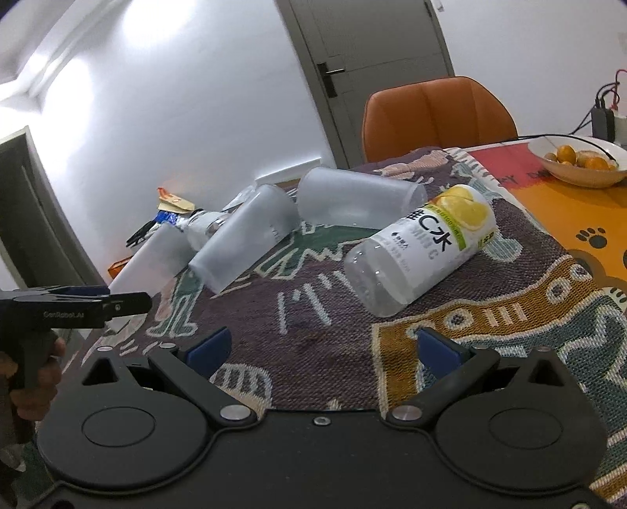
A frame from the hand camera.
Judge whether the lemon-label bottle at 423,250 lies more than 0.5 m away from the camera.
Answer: No.
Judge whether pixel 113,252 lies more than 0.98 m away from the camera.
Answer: Yes.
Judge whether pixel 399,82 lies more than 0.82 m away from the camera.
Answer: Yes.
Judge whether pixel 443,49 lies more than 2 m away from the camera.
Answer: No.
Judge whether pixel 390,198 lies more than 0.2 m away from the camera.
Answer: Yes.
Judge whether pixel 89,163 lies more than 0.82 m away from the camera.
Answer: Yes.
